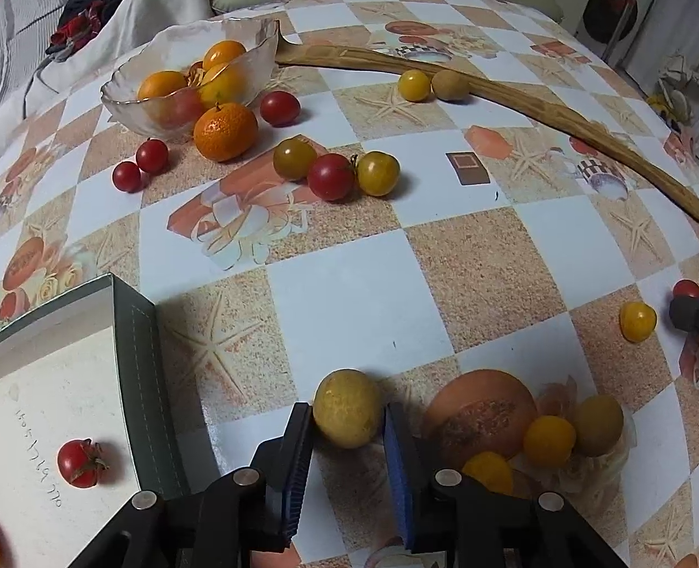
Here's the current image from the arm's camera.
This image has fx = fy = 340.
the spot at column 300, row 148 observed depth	157 mm
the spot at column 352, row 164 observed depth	157 mm
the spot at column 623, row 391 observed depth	123 mm
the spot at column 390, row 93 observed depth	210 mm
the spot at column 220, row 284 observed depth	148 mm
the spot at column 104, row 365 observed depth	128 mm
